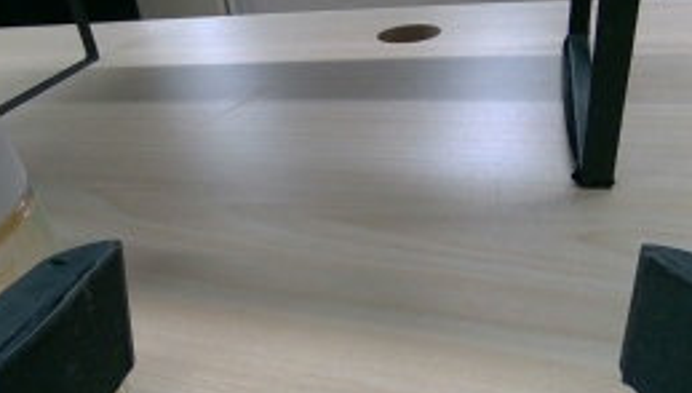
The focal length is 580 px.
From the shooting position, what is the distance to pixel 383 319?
231 mm

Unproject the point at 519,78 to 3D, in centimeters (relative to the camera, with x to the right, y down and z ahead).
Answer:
(13.0, -8.8, 44.7)

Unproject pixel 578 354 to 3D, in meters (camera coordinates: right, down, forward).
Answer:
(0.082, 0.056, 0.207)

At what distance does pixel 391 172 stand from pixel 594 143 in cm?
10.7

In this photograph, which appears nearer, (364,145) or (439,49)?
(364,145)

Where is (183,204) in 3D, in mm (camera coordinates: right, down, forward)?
(-93, 5, 328)

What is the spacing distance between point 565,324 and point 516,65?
301 mm

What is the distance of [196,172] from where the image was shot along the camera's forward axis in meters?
0.363

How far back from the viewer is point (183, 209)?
32.4cm

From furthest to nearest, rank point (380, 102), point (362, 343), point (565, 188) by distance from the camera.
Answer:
point (380, 102)
point (565, 188)
point (362, 343)

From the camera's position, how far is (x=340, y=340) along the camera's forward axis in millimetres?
223

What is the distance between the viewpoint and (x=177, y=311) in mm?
247

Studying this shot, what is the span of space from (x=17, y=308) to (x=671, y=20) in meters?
0.595

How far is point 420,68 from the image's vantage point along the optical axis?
0.493 metres

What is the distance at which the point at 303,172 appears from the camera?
1.143 ft

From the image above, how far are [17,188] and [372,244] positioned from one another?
0.167 meters

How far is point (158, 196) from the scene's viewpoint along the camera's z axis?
1.116ft

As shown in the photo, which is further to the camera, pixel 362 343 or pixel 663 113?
pixel 663 113

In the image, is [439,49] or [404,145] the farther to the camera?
[439,49]

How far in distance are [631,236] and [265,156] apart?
0.214 m

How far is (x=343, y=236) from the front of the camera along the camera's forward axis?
285mm

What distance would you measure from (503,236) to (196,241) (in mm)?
151

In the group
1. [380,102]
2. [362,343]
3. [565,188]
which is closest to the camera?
[362,343]
